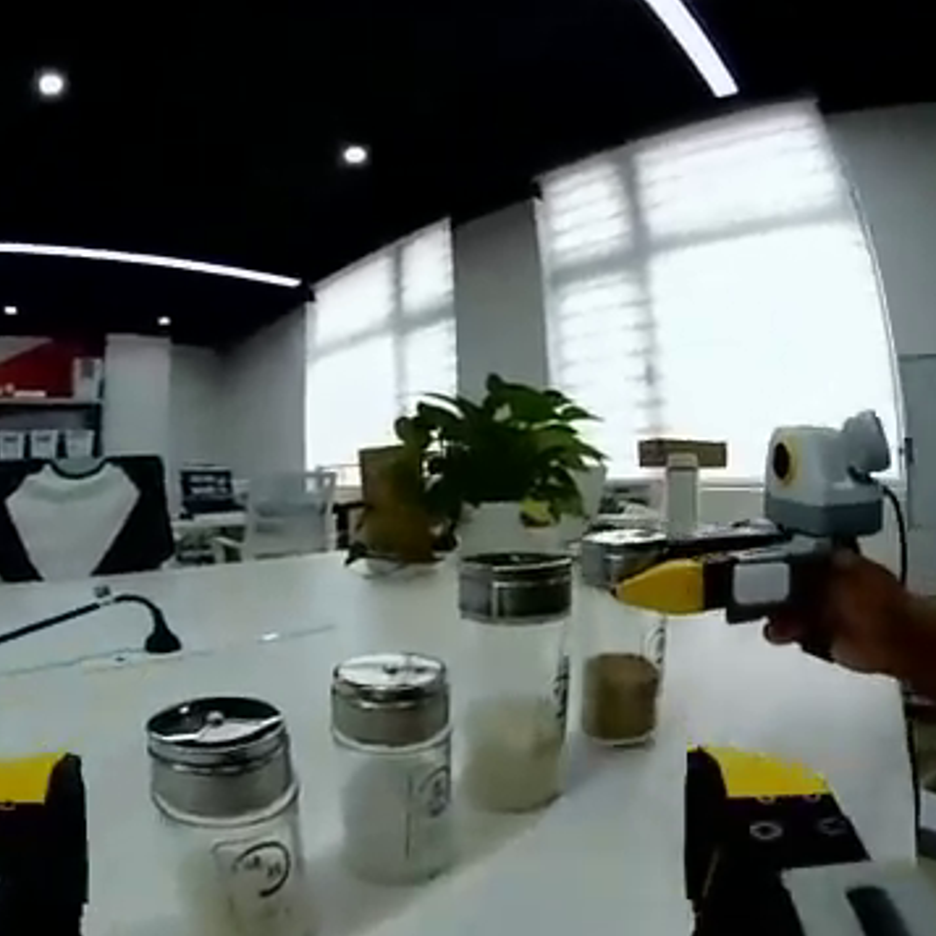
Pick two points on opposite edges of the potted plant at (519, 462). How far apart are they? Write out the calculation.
Physical span ≈ 31.2 cm
Edges: (422, 495), (583, 441)
Span in the image = √((583 − 422)² + (495 − 441)²) = 170 px
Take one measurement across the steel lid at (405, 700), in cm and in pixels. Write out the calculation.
Physical span ≈ 4.0 cm
Edges: (334, 700), (447, 700)
Span in the image = 447 − 334 = 113 px
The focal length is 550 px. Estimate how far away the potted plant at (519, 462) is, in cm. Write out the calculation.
Distance from the camera = focal length × physical span ÷ span in the image = 550 × 31.2 ÷ 170 = 100.9 cm
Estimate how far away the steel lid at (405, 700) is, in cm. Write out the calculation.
Distance from the camera = focal length × physical span ÷ span in the image = 550 × 4.0 ÷ 113 = 19.5 cm
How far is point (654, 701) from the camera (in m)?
0.287
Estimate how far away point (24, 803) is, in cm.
7.5
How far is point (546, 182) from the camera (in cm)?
258.6
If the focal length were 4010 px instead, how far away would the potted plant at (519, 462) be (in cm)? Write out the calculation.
Distance from the camera = focal length × physical span ÷ span in the image = 4010 × 31.2 ÷ 170 = 736.0 cm
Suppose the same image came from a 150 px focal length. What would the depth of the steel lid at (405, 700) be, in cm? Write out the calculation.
Distance from the camera = focal length × physical span ÷ span in the image = 150 × 4.0 ÷ 113 = 5.3 cm
